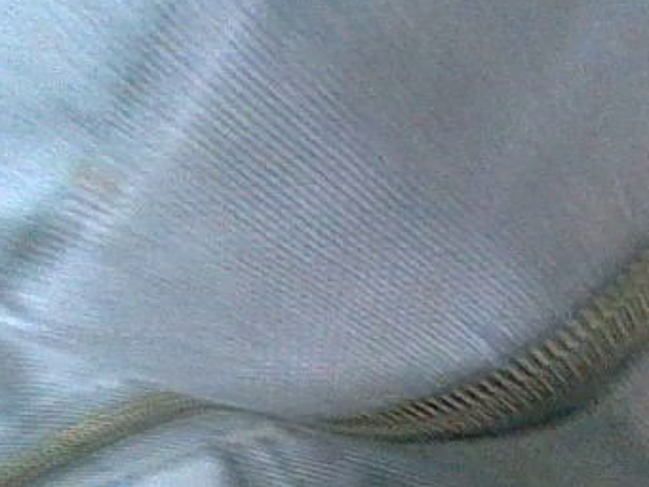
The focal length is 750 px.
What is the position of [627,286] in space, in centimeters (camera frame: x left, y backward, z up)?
(-4.4, -10.5, -0.6)

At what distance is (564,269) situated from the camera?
4.09 inches

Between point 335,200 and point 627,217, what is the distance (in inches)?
1.65

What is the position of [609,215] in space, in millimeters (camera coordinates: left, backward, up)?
(-41, -104, 4)

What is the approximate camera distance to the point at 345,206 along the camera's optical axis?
0.102 metres

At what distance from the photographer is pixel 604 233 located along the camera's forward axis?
0.341 feet

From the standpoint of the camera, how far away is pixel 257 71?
0.321ft

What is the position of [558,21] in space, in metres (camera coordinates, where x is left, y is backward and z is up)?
(-0.032, -0.099, 0.030)

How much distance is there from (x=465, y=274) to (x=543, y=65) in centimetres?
3.1

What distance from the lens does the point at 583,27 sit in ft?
0.327

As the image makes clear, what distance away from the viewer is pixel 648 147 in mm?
104

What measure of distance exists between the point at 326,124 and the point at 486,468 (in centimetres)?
6.0

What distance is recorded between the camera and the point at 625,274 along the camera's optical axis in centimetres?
10.5

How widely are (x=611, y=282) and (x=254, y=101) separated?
0.056 m

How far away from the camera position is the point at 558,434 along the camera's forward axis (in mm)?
110

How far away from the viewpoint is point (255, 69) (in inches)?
3.85
